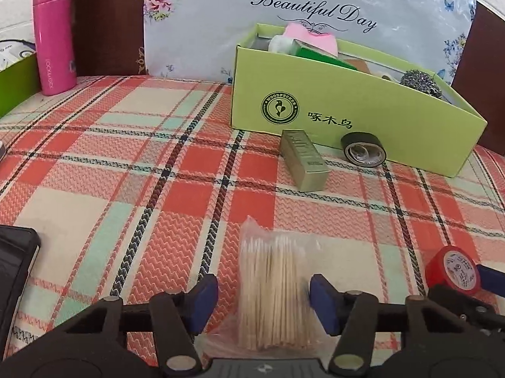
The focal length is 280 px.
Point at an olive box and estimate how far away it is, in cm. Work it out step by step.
Pixel: (305, 160)
Endpoints: (287, 168), (318, 152)
Size in the image = √((318 - 287)² + (168 - 152)²) = 35 px
Real size ≈ 3.1 cm
Depth = focal length × real size / size in the image = 280 × 3.1 / 35 = 24.8 cm
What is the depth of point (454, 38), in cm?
30.1
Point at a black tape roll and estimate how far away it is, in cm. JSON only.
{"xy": [363, 147], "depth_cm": 26.3}
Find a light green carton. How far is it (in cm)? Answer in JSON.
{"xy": [343, 114], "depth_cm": 25.9}
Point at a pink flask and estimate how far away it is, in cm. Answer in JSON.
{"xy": [54, 34], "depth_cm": 26.9}
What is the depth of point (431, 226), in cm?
23.1
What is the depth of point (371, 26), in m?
0.32
